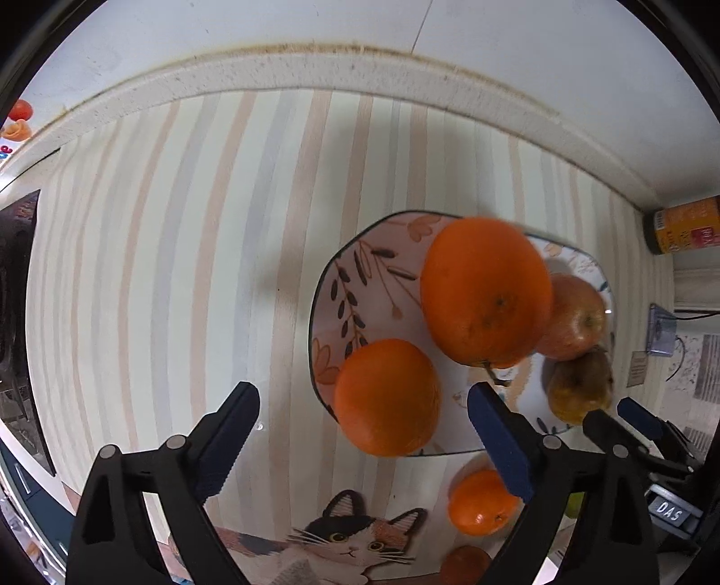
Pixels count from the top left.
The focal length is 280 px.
closest to lens, the cat-print mat at (351, 540) or the orange at (386, 396):
the orange
depth reading for the red apple at (574, 315):
132 mm
depth to the floral plate at (326, 288):
154 mm
the surface at (450, 414)-the surface at (512, 445) closer to camera:
the surface at (512, 445)
3D distance between the cat-print mat at (351, 540) and the red apple at (574, 315):
255 mm
the surface at (449, 299) distance from lens:
119 mm
